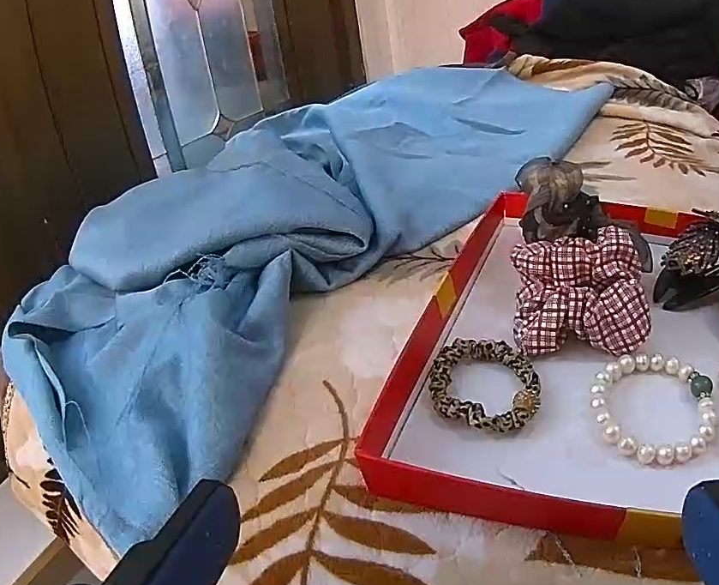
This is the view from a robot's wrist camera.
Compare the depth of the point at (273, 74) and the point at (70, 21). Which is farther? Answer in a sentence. Comparing the point at (70, 21) and the point at (273, 74), the more distant object is the point at (273, 74).
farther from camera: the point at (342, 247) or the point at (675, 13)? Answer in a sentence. Looking at the point at (342, 247) and the point at (675, 13), the one further back is the point at (675, 13).
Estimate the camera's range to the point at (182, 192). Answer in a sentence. Seen from the camera, the point at (182, 192) lies at a depth of 49.6 centimeters.
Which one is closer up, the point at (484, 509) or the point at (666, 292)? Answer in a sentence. For the point at (484, 509) versus the point at (666, 292), closer to the camera is the point at (484, 509).
